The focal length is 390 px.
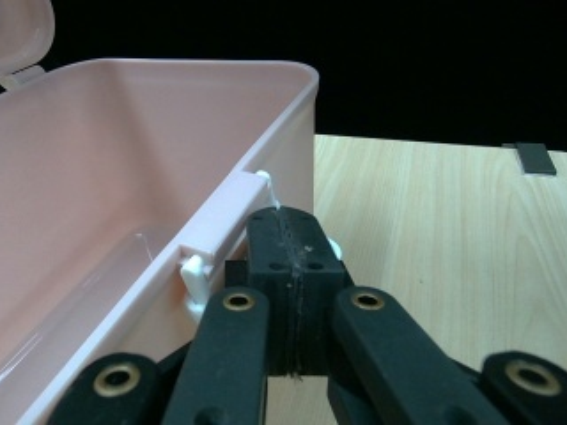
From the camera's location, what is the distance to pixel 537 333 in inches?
8.28

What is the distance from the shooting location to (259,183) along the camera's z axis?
0.093m

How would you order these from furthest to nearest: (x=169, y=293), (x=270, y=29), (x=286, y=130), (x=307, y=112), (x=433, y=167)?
(x=270, y=29), (x=433, y=167), (x=307, y=112), (x=286, y=130), (x=169, y=293)

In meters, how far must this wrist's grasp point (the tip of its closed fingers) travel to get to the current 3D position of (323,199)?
0.197

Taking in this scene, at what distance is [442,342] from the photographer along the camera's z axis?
0.207 m

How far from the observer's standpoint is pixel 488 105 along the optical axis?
650 mm

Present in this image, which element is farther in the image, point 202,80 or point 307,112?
point 202,80

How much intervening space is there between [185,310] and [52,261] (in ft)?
0.622

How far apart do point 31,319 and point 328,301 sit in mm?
220

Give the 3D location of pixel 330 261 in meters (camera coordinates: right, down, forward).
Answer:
(0.009, 0.010, 0.078)

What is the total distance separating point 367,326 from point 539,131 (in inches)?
28.63

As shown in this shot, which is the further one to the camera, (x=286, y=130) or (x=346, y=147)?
(x=346, y=147)

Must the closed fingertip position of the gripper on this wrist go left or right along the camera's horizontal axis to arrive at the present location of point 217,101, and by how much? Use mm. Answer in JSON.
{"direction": "left", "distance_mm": 35}

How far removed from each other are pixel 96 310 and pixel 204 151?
0.392 feet

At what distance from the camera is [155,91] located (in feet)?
0.706

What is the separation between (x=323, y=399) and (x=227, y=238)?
138mm

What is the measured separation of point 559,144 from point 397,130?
0.807ft

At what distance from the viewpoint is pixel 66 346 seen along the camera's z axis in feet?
0.689

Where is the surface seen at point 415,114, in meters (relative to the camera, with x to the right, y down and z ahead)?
(0.228, -0.172, 0.693)

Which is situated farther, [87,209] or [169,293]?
[87,209]

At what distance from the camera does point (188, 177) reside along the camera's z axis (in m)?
0.248

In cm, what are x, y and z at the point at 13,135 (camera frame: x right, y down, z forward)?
(-14.4, -4.1, 19.1)

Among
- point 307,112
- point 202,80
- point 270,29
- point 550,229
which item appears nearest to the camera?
point 307,112

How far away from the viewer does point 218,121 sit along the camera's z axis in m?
0.212

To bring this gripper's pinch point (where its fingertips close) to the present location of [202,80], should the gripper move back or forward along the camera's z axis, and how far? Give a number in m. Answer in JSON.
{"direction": "forward", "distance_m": 0.086}

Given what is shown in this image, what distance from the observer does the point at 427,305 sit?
226 mm

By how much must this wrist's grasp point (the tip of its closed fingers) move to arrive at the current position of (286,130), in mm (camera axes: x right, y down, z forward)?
(2, -36, 19)
